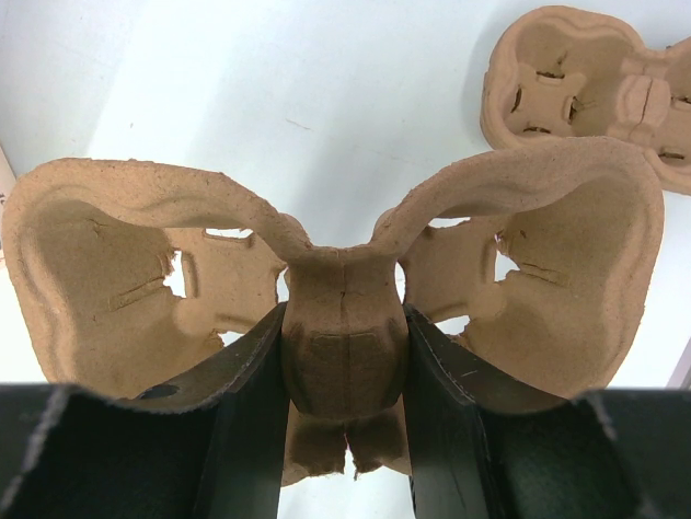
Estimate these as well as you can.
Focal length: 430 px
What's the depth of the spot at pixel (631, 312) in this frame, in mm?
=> It's roughly 134 millimeters from the lens.
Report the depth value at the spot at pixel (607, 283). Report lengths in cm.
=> 13 centimeters or so.
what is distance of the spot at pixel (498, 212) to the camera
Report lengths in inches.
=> Roughly 5 inches from the viewpoint.
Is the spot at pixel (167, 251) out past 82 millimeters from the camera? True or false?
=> True.
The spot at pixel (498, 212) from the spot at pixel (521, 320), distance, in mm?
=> I'd say 60 millimeters.
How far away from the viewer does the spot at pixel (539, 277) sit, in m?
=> The depth is 0.16 meters.
